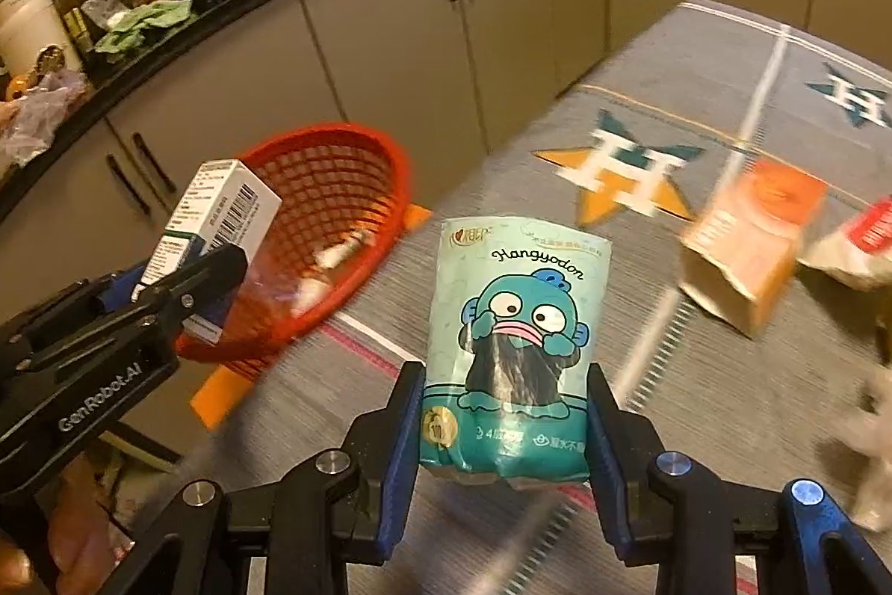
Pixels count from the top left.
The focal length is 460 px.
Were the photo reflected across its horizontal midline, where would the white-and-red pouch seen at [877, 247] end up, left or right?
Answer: right
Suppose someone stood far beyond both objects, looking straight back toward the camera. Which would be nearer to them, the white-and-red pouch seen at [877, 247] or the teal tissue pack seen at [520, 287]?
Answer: the white-and-red pouch
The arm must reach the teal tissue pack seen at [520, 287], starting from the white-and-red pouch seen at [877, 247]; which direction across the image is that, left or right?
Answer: left
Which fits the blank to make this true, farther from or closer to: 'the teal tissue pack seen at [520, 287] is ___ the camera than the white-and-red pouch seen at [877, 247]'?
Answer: closer to
